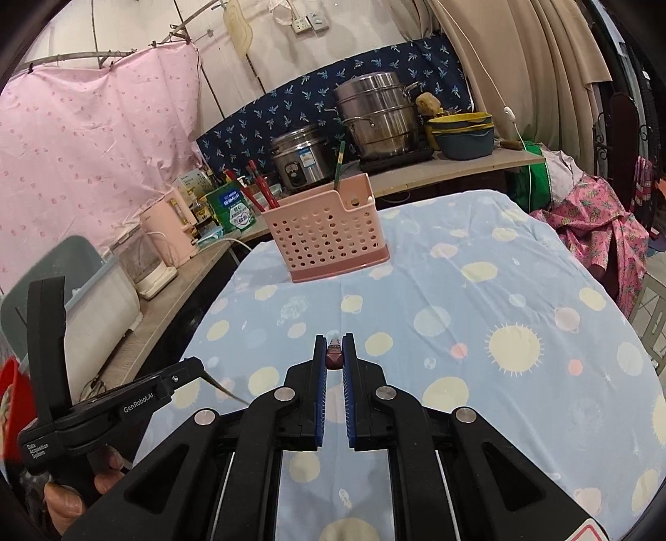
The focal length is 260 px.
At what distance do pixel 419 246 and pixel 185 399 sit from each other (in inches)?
18.30

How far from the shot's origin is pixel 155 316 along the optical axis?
509 mm

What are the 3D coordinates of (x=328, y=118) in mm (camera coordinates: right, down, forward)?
(-32, -783, 1078)

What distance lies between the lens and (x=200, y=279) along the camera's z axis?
2.024 feet

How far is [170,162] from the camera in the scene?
1.006 m

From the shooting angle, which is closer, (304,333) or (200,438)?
(200,438)

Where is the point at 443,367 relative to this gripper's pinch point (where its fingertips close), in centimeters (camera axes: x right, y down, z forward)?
(11.2, 5.4, 11.1)

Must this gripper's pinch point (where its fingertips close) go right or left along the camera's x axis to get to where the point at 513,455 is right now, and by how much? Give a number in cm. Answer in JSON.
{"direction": "right", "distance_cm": 4.6}

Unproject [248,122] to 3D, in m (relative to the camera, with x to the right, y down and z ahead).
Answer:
(-0.451, -0.817, 1.112)

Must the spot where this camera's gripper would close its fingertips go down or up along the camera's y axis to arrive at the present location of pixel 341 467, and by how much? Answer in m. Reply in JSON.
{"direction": "down", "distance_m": 0.135}

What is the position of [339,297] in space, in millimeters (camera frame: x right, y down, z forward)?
(7, 27, 394)

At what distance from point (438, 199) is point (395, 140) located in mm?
368

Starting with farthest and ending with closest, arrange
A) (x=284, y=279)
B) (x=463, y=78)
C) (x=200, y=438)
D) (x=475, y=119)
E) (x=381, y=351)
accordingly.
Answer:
(x=463, y=78)
(x=475, y=119)
(x=284, y=279)
(x=381, y=351)
(x=200, y=438)

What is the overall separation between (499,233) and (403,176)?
0.438 m

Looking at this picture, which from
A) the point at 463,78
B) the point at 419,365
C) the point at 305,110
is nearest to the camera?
the point at 419,365

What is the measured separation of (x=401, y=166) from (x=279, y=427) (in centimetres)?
94.3

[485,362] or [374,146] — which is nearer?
[485,362]

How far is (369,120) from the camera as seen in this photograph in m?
0.757

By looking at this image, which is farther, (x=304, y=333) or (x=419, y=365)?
(x=304, y=333)

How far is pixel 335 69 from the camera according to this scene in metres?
0.919

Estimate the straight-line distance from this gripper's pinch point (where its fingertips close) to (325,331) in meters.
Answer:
0.222

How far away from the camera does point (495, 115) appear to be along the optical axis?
0.824 metres

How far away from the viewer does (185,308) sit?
2.325 ft

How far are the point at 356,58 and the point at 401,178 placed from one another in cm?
74.6

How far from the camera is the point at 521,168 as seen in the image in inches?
27.02

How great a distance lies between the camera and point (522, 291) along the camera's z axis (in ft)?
0.878

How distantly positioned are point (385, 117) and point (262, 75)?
842mm
